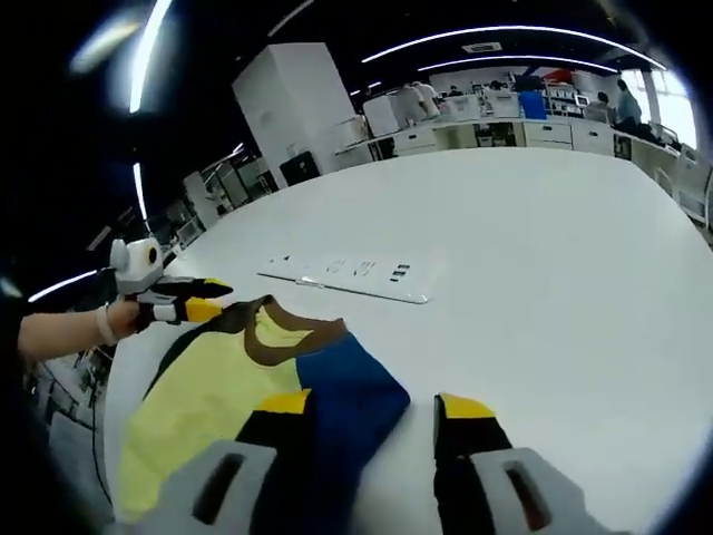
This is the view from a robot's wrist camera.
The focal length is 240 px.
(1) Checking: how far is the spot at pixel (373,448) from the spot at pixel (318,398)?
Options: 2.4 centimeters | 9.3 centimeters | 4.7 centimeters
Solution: 4.7 centimeters
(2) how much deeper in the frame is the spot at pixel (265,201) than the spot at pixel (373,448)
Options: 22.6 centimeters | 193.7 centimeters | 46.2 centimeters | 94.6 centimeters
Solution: 94.6 centimeters
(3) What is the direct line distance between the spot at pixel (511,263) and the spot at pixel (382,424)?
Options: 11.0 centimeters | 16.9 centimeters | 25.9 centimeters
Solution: 16.9 centimeters
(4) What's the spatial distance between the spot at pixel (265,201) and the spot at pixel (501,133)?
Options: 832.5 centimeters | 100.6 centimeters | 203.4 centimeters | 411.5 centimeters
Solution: 411.5 centimeters
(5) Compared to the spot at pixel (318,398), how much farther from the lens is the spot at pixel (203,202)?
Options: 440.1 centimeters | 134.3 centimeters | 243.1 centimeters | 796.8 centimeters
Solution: 440.1 centimeters
